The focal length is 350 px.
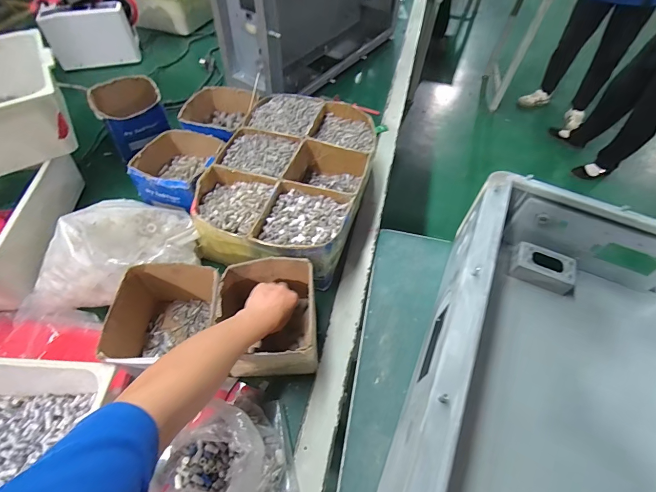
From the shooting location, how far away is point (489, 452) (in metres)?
0.47

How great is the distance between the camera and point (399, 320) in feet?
1.99

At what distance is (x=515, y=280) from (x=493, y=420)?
0.26 metres

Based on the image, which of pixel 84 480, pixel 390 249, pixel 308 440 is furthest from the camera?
pixel 390 249

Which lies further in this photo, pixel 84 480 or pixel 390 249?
pixel 390 249

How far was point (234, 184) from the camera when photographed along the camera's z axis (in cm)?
64.1

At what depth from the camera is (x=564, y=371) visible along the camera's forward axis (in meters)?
0.54

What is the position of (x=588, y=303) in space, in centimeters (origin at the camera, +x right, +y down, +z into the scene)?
(46.8, 10.4, 62.1)

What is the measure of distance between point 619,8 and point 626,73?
0.44 meters

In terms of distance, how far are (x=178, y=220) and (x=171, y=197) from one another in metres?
0.06

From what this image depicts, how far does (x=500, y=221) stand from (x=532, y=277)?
16.5cm

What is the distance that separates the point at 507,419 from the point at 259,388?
1.182ft

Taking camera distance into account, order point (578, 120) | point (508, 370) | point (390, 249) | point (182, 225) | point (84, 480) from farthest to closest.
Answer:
point (578, 120) → point (390, 249) → point (182, 225) → point (508, 370) → point (84, 480)

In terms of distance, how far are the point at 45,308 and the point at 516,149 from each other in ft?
7.25

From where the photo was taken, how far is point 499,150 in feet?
6.61

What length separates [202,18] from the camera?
4.050 feet

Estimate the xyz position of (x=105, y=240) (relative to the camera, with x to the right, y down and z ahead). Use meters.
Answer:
(-0.341, -0.008, 0.529)

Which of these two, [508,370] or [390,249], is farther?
[390,249]

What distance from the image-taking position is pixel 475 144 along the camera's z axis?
2.08 metres

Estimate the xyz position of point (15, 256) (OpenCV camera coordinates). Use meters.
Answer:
(-0.506, 0.016, 0.559)

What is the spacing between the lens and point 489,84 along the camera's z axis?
2.37 metres

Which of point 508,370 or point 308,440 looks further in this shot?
point 508,370

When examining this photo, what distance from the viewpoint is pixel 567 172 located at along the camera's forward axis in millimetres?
1963
